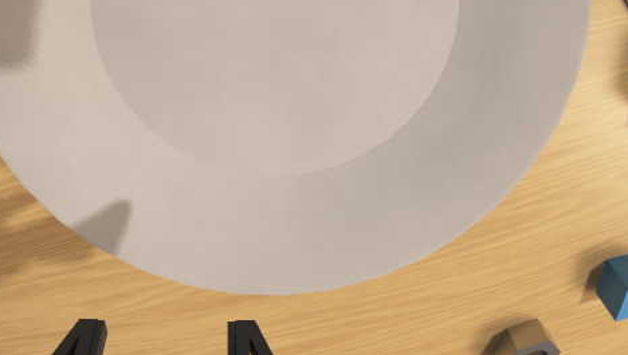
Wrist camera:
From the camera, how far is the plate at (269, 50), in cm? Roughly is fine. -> ~21 centimeters
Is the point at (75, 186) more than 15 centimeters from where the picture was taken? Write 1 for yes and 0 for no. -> 1
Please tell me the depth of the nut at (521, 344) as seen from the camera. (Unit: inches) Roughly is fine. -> ~12 inches
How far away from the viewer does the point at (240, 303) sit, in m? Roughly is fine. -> ~0.28 meters
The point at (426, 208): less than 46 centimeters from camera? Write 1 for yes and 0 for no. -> 1
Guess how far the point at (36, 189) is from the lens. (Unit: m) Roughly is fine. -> ~0.21 meters
